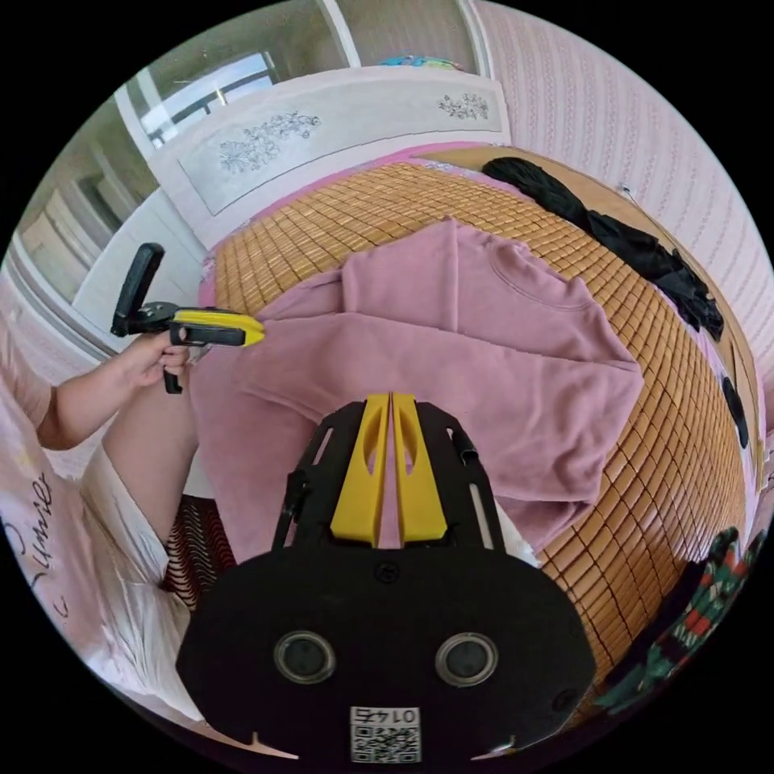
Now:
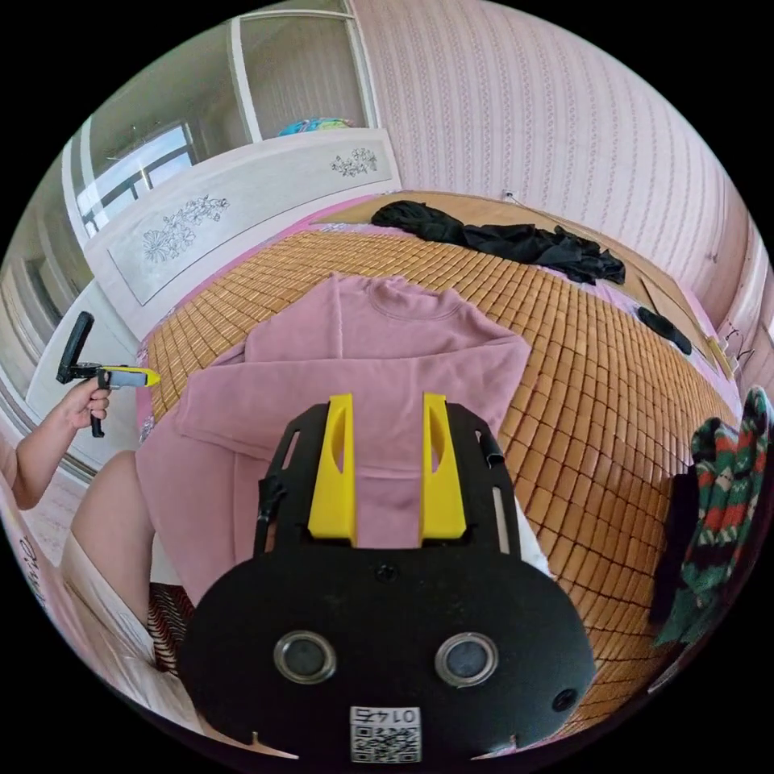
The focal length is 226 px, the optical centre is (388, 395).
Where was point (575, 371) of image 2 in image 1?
[667, 421]
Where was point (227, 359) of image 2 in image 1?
[314, 287]
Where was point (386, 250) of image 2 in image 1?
[503, 207]
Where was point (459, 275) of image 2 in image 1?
[583, 264]
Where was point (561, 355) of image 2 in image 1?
[661, 398]
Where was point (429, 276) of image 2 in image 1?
[551, 254]
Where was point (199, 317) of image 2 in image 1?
[279, 233]
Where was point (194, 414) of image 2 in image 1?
[263, 344]
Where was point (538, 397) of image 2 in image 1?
[633, 436]
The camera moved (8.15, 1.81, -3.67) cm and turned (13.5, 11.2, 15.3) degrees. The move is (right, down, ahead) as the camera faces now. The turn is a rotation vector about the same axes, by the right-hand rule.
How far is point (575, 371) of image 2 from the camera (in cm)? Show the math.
Match in image 1: (667, 421)
Lens distortion: too large to triangulate
Depth by eye ~ 28.8 cm
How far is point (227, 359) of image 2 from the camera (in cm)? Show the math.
Match in image 1: (314, 287)
Lens distortion: too large to triangulate
Depth by eye ~ 35.5 cm
